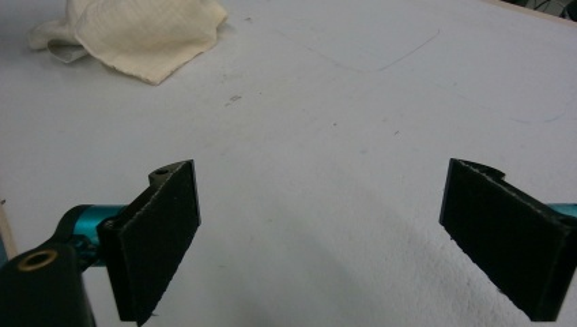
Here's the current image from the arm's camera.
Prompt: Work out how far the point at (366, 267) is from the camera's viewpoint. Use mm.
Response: 147 mm

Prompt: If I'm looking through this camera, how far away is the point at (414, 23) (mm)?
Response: 323 mm

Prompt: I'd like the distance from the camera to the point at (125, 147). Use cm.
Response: 20.5 cm

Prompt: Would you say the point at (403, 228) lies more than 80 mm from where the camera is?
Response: yes

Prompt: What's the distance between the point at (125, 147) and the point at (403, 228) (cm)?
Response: 18.7 cm

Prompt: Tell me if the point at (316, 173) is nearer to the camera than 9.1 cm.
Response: no

